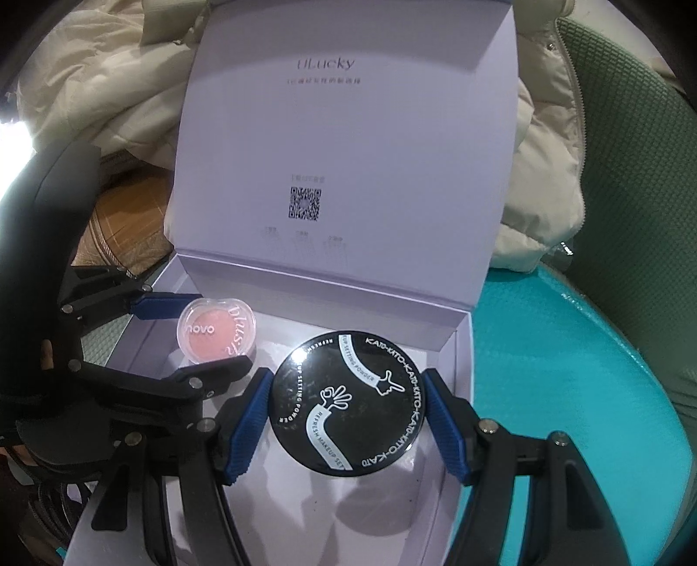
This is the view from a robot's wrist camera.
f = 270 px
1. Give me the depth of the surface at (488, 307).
Around 22.1 centimetres
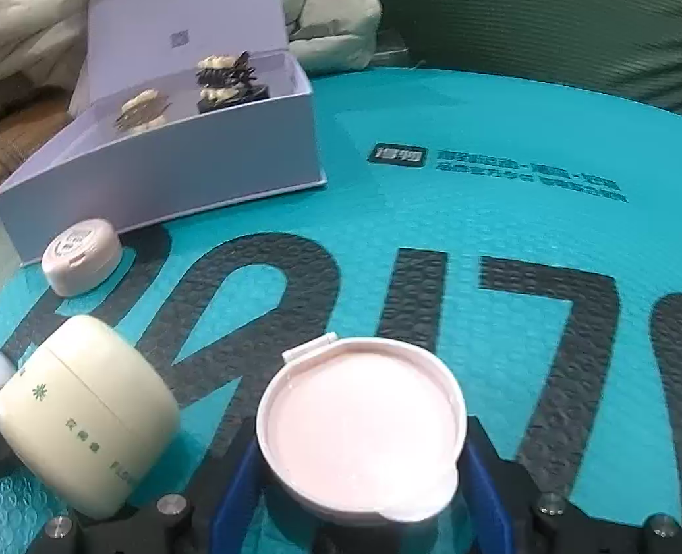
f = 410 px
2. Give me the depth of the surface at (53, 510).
Around 10.2 centimetres
